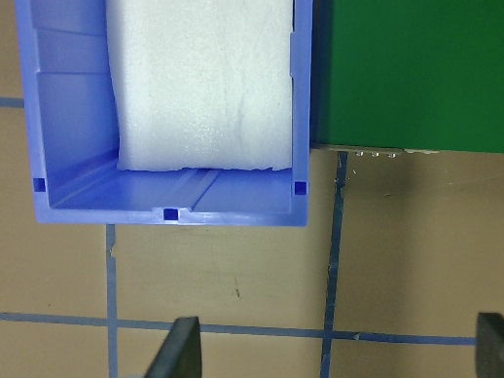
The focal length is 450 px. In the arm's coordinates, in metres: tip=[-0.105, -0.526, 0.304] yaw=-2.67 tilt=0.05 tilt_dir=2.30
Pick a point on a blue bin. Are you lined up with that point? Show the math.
Blue bin: at (79, 185)
Spot straight below the gripper: (309, 171)
Offset right in the picture ~ -0.191 m
Offset up in the picture ~ 0.010 m, after correcting for the viewing angle (in raw pixels, the point is below the landing spot)
Picture right, in the arm's axes = (cos(yaw), sin(yaw)) = (cos(-2.67), sin(-2.67)) = (-0.891, -0.454)
Picture up, in the arm's axes = (-sin(yaw), cos(yaw)) = (0.454, -0.891)
Move = offset right * picture right + offset up * picture up = -0.191 * (-0.891, -0.454) + 0.010 * (0.454, -0.891) = (0.175, 0.078) m
Target = tip + move = (-0.105, -0.526) + (0.175, 0.078) = (0.070, -0.448) m
Distance to move = sqrt(0.175**2 + 0.078**2) = 0.192 m
Lined up (within 0.02 m)? 0.192 >= 0.02, so no
